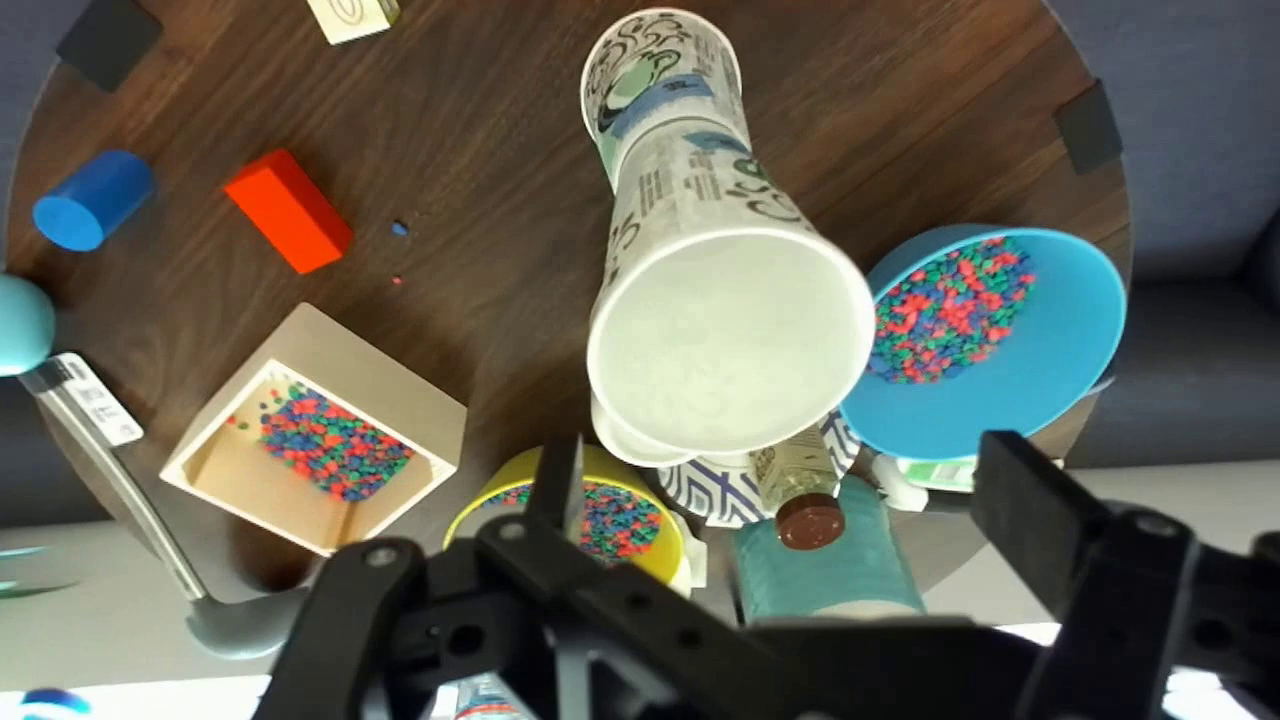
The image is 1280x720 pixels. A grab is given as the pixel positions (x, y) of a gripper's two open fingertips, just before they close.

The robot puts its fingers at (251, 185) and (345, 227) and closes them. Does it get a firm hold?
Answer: No

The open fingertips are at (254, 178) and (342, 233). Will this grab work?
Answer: No

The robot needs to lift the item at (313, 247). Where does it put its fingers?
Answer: [[230, 148], [353, 257]]

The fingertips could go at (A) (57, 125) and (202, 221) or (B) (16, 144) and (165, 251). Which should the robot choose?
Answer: B

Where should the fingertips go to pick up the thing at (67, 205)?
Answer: [[23, 196], [162, 194]]

